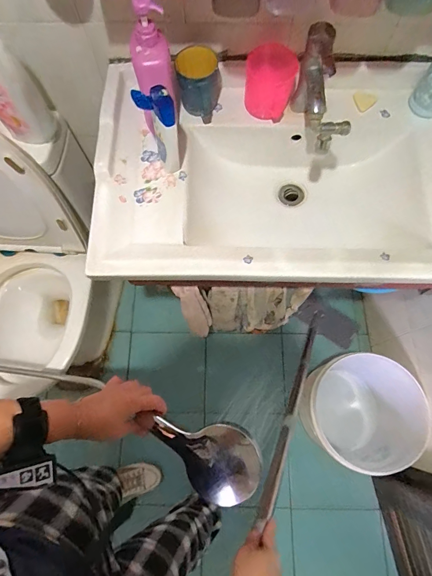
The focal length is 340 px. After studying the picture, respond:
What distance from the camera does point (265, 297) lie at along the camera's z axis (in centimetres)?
81.7

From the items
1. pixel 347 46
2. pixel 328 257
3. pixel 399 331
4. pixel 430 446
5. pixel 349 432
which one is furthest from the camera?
pixel 349 432

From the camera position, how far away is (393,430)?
101.8 centimetres

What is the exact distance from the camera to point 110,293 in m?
1.165

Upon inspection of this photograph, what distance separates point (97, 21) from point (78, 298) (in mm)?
692

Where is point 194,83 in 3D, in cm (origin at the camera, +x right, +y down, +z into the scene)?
(-4.0, -38.3, 64.1)

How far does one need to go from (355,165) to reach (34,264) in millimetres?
923

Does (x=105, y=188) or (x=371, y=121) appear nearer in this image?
(x=105, y=188)

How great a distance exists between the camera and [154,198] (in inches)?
26.03

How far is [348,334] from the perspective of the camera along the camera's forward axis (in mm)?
1308

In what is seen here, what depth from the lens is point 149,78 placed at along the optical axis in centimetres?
57.7

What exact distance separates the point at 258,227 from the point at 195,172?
19.3 cm

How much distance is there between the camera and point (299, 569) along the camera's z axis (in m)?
1.110

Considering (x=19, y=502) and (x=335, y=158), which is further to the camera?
(x=335, y=158)

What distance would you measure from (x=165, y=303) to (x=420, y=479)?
993 millimetres

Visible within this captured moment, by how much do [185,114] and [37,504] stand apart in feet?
2.364

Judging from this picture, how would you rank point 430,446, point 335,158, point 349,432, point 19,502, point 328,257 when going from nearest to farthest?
point 19,502 → point 328,257 → point 335,158 → point 430,446 → point 349,432

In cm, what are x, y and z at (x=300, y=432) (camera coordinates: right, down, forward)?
(27.8, 47.6, 112.4)

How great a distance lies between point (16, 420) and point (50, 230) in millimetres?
626

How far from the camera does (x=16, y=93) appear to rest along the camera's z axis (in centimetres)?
64.5

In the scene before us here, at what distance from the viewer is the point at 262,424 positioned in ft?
3.674

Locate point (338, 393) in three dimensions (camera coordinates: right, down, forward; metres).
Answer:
(0.444, 0.380, 1.234)

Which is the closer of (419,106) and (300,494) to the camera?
(419,106)
